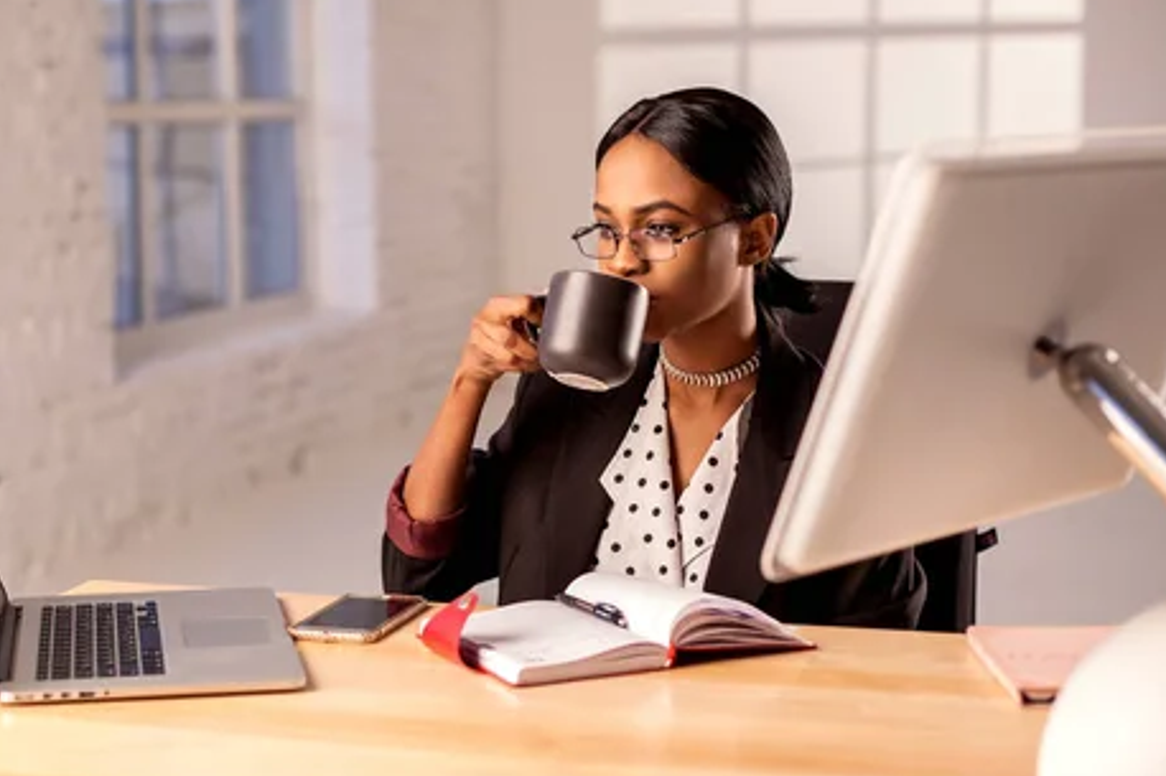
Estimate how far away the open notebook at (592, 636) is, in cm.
161.6
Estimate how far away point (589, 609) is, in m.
1.690
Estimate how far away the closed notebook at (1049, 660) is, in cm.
158.4
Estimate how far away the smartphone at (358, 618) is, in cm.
171.1
